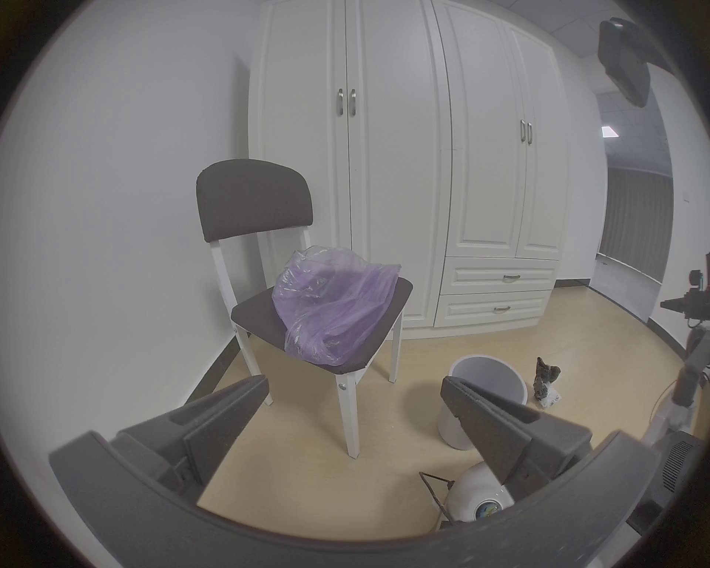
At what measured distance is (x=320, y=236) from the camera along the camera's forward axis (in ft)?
2.450

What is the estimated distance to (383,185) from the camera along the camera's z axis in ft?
2.188

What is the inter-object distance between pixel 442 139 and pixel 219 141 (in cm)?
96.3

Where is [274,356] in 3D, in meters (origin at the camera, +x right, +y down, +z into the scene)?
(-0.397, 0.351, 0.869)

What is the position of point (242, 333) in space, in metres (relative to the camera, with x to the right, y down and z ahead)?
(-0.310, 0.134, 0.474)

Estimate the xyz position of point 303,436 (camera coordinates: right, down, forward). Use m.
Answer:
(-0.166, 0.494, 0.511)

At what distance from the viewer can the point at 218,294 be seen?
2.483 feet

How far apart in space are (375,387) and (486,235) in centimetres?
80.0

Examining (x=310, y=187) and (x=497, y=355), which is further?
(x=497, y=355)

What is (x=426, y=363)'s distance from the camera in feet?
2.634

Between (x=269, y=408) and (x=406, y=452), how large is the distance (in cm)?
49.9

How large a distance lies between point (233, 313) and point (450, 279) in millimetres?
836

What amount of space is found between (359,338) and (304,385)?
59.0 centimetres

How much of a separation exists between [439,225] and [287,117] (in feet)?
2.400

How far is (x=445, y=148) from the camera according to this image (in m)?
0.599

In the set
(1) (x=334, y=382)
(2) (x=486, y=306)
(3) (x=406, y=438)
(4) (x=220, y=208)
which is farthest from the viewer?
(2) (x=486, y=306)

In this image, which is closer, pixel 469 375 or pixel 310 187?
pixel 469 375

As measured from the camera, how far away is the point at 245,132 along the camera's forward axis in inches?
31.49

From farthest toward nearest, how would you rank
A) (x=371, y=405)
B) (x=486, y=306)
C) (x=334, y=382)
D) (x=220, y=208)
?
(x=486, y=306)
(x=334, y=382)
(x=371, y=405)
(x=220, y=208)

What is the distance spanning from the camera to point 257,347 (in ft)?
3.013

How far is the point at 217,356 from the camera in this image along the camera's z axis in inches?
28.01

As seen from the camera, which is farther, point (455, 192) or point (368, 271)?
point (455, 192)

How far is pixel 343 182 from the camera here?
663 millimetres
